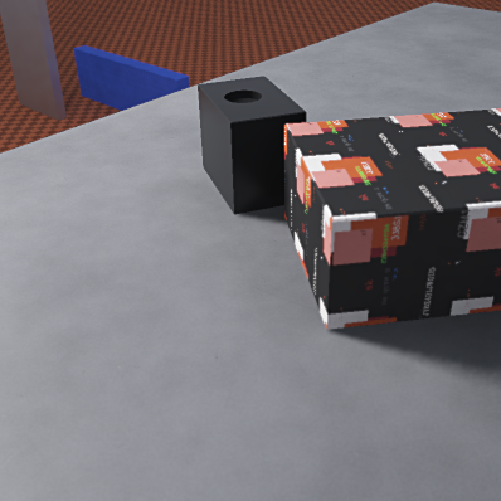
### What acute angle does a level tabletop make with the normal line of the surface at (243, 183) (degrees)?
0

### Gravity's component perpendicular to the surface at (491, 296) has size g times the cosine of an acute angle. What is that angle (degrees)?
90

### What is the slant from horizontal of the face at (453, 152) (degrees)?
0

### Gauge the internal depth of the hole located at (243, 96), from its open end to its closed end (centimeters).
0.4

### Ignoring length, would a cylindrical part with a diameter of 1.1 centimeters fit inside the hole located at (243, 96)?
Yep.

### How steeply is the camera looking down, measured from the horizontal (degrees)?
33

